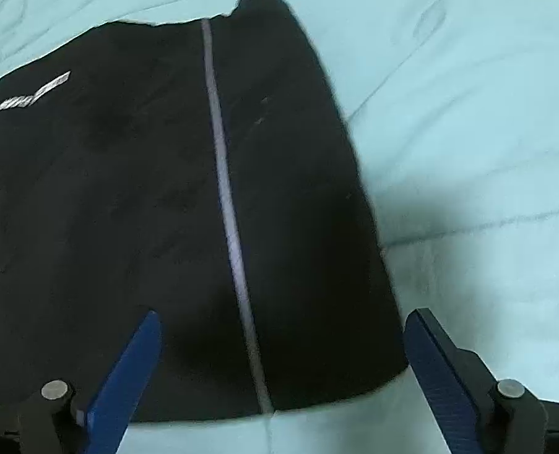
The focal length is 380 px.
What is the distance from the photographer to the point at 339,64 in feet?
0.88

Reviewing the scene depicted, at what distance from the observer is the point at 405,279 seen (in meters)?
0.22

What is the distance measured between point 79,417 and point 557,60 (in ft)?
1.05

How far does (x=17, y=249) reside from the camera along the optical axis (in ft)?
0.63

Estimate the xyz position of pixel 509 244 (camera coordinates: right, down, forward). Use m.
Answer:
(0.138, 0.011, 0.201)

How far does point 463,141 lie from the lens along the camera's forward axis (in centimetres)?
22.6

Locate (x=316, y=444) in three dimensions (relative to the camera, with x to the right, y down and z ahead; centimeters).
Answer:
(2.0, 12.5, 19.4)

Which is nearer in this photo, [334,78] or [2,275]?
[2,275]

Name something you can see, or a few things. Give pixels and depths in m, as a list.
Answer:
- teal duvet [535, 109]: 0.209 m

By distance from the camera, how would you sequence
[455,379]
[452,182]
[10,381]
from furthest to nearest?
[452,182] → [10,381] → [455,379]

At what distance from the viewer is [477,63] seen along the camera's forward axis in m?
0.23

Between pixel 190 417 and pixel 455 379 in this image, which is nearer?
pixel 455 379

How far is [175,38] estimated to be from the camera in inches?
10.22

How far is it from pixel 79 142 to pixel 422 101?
0.23 meters

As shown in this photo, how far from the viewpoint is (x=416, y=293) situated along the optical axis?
215mm

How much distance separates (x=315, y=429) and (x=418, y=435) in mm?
59

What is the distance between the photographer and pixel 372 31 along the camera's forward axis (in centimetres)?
26.3

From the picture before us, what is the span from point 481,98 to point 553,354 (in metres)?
0.17
